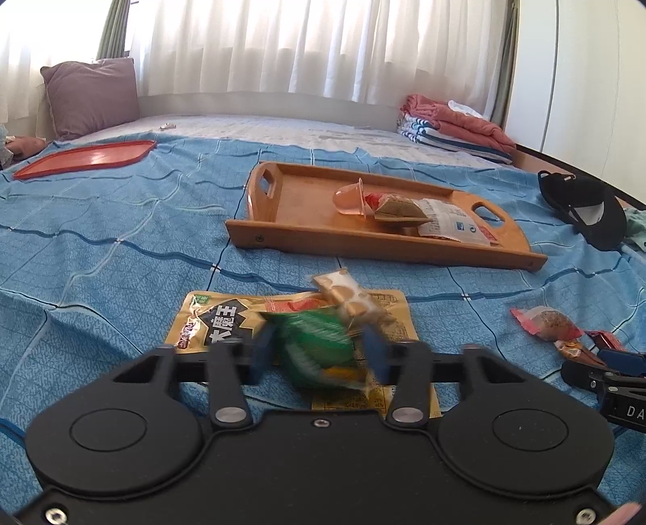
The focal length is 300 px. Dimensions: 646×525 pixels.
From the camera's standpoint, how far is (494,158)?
4.303 ft

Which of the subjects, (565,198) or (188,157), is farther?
(565,198)

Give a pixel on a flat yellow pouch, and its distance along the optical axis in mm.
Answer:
(226,319), 181 mm

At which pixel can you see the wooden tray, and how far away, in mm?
[307, 242], 275 mm

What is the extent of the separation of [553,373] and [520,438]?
0.612 ft

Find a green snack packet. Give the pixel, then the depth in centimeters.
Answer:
(319, 343), 13.6 centimeters

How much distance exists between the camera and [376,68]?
1410 millimetres

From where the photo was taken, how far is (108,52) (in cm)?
103.2

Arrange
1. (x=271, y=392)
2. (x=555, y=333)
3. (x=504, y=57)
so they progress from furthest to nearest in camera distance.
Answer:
(x=504, y=57) > (x=555, y=333) > (x=271, y=392)

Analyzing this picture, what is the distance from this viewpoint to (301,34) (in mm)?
1294

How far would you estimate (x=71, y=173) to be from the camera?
0.43 metres

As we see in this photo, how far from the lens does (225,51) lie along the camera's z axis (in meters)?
1.30

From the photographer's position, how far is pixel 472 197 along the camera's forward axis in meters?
0.47

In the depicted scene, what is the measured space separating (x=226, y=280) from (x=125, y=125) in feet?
4.64

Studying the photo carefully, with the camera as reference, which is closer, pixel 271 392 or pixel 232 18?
pixel 271 392

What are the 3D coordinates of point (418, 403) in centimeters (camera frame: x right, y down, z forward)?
(2.3, 3.6, 6.4)

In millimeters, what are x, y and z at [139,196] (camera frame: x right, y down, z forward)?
(-241, -76, 341)

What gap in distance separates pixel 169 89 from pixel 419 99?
1409 millimetres

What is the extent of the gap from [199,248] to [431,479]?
25.0cm

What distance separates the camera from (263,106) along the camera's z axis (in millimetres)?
1501

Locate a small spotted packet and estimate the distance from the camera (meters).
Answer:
(351, 299), 0.174 meters
